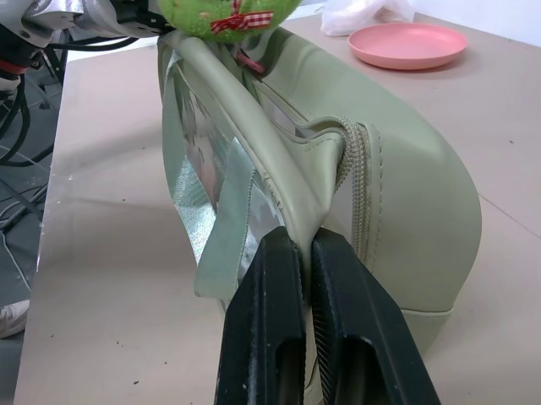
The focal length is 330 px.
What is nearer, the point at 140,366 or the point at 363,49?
the point at 140,366

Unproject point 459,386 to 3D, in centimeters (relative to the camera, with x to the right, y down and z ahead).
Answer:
(11.0, 10.5, 18.8)

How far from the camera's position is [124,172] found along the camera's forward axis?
1.225ft

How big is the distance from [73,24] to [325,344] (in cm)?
31.5

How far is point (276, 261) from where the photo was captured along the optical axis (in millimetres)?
73

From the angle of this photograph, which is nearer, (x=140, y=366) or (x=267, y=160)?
(x=267, y=160)

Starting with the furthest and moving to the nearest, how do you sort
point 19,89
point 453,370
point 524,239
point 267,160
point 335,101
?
point 19,89 → point 524,239 → point 453,370 → point 335,101 → point 267,160

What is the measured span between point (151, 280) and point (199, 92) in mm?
165

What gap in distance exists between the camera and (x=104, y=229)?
308 mm

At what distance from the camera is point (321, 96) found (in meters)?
0.139

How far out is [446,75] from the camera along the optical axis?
50.4cm

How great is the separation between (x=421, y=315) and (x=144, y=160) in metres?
0.339

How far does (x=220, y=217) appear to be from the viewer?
0.477ft

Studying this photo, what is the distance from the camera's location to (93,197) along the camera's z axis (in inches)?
13.50

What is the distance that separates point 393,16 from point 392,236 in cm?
72.7

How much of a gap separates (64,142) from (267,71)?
0.380m

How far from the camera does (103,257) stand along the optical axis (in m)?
0.283

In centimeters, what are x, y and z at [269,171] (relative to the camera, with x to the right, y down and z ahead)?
(0.1, -0.9, 9.6)

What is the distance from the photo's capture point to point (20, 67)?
11.60 inches

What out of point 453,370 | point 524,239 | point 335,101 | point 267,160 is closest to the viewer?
point 267,160

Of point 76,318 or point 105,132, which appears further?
point 105,132

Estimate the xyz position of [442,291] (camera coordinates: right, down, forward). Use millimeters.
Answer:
(68, 35, 128)

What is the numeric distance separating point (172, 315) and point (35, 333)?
0.096 meters
